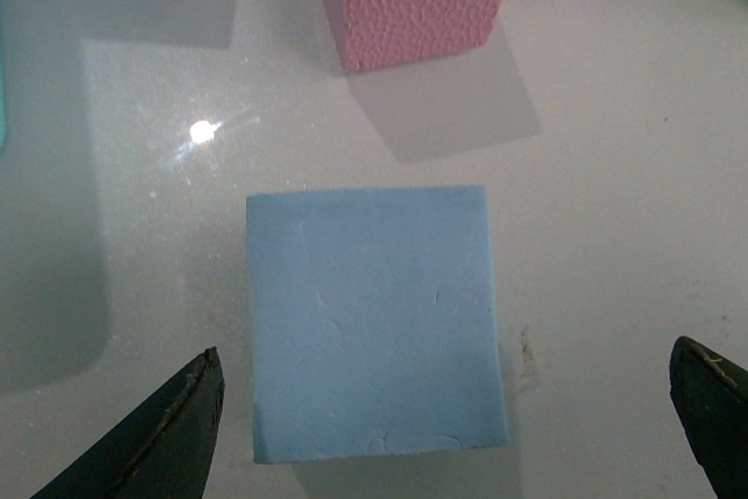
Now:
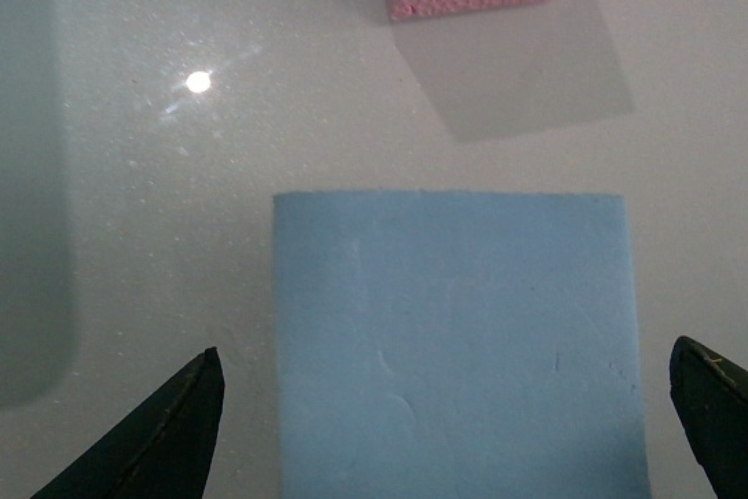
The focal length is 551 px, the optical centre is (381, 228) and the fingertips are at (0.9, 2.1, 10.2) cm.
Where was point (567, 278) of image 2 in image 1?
[444, 241]
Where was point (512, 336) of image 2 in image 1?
[406, 280]
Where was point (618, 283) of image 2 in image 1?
[479, 243]
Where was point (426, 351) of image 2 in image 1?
[349, 292]
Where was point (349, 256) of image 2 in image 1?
[296, 233]
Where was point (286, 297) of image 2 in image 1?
[256, 262]
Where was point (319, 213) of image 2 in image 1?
[276, 207]
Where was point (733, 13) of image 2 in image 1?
[618, 51]
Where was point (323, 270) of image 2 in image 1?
[279, 242]
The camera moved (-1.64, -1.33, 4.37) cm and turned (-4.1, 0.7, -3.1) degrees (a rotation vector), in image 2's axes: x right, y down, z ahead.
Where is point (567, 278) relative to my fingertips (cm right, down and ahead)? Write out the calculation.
Same point in image 1: (444, 241)
Lens distortion: small
Corrected for the turn = (444, 241) rotated by (4.1, -0.7, 3.1) degrees = (438, 205)
Disparity in x = 438 − 567 = -129 px
Pixels from centre = 438 − 381 = 57 px
Depth = (focal length × move right − pixels from centre × move ahead) / disparity = (551 × (-1.64) − 57 × 4.37) / (-129) = (-903.64 − 249.09) / (-129) = -1152.73 / (-129) = 8.9 cm
Right of the camera = (x − centre x) × depth / focal length = (567 − 381) × 8.9 / 551 = 3.0 cm
Down from the camera = (y − centre y) × depth / focal length = (278 − 228) × 8.9 / 551 = 0.8 cm
From the fingertips = (right, down, depth) − fingertips = (3.0, 0.8, 8.9) − (0.9, 2.1, 10.2) = (2.1, -1.3, -1.3) cm
Is that point where the fingertips would close? no
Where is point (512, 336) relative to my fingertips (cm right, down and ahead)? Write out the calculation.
Same point in image 1: (406, 280)
Lens distortion: small
Corrected for the turn = (406, 280) rotated by (4.1, -0.7, 3.1) degrees = (397, 242)
Disparity in x = 397 − 512 = -115 px
Pixels from centre = 397 − 381 = 16 px
Depth = (focal length × move right − pixels from centre × move ahead) / disparity = (551 × (-1.64) − 16 × 4.37) / (-115) = (-903.64 − 69.92) / (-115) = -973.56 / (-115) = 8.5 cm
Right of the camera = (x − centre x) × depth / focal length = (512 − 381) × 8.5 / 551 = 2.0 cm
Down from the camera = (y − centre y) × depth / focal length = (336 − 228) × 8.5 / 551 = 1.7 cm
From the fingertips = (right, down, depth) − fingertips = (2.0, 1.7, 8.5) − (0.9, 2.1, 10.2) = (1.1, -0.4, -1.7) cm
Is that point where the fingertips would close? maybe
